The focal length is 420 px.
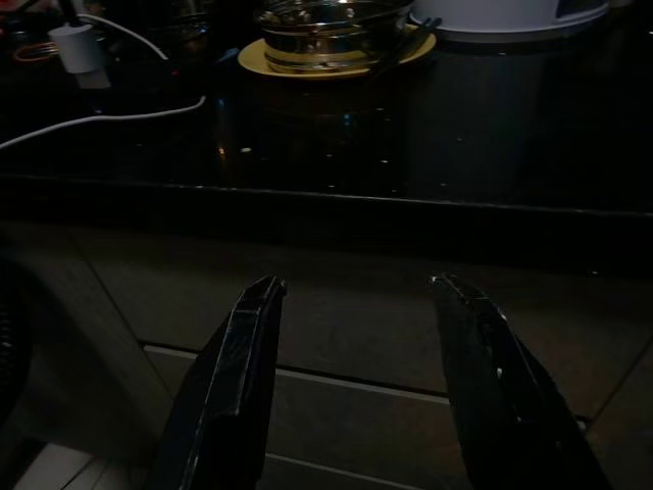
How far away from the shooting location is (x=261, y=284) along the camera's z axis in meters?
0.104

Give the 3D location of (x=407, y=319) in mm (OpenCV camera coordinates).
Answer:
(67, 66, 353)

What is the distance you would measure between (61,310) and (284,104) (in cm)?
38.5

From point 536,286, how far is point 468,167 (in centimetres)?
9.9

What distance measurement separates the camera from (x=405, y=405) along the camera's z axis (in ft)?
1.461

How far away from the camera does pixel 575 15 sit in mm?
492

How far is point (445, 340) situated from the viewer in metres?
0.101

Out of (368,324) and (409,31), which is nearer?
(368,324)

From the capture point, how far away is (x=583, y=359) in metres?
0.330

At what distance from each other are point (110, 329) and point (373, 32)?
464 millimetres

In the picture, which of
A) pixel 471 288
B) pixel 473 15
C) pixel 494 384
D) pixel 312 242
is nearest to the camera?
pixel 494 384

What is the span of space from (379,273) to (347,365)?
0.471 feet

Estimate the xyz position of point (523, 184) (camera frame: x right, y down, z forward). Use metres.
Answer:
(0.118, -0.034, 0.250)

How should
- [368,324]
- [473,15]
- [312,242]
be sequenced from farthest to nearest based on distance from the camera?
[473,15]
[368,324]
[312,242]

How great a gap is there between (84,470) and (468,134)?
115.8 centimetres

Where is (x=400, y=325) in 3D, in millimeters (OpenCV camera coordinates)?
(62, 73, 361)

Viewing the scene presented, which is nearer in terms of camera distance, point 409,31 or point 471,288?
point 471,288

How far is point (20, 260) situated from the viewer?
1.521 ft

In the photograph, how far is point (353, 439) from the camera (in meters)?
0.535

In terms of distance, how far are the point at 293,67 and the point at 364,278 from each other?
245mm

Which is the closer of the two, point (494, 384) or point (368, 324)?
point (494, 384)

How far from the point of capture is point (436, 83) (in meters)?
0.407

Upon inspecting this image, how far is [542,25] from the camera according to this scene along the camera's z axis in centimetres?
47.4
